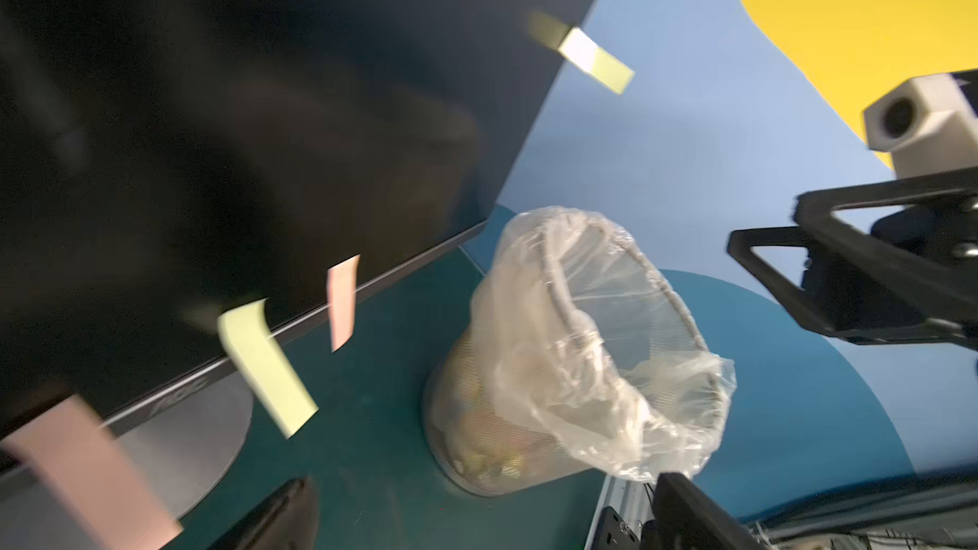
the pale pink sticky note at column 69, row 448 separation from fingertips (mm) ... 159
